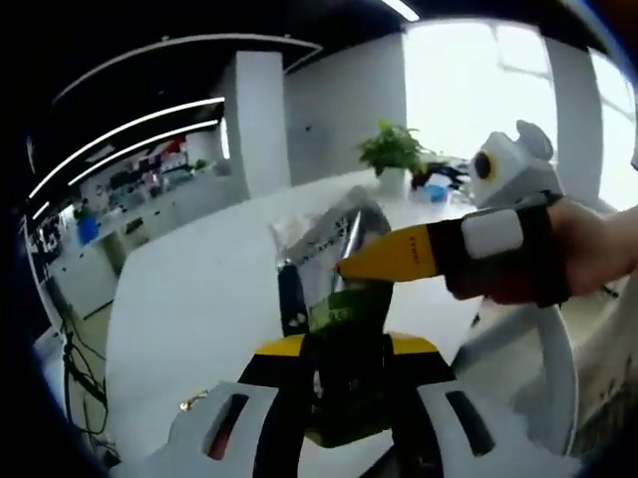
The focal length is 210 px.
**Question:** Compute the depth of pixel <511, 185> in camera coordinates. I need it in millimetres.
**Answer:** Pixel <511, 185> is at a depth of 111 mm.

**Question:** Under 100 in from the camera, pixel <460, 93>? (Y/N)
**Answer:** Y

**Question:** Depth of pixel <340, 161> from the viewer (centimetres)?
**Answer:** The range from the camera to pixel <340, 161> is 290.5 cm.

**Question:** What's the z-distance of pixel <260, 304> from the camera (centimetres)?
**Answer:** From the lens, pixel <260, 304> is about 39.3 cm away.

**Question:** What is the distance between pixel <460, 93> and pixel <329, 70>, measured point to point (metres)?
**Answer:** In the real scene, pixel <460, 93> and pixel <329, 70> are separated by 1.852 m, point to point.

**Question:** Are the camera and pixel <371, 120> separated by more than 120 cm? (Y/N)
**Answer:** Y

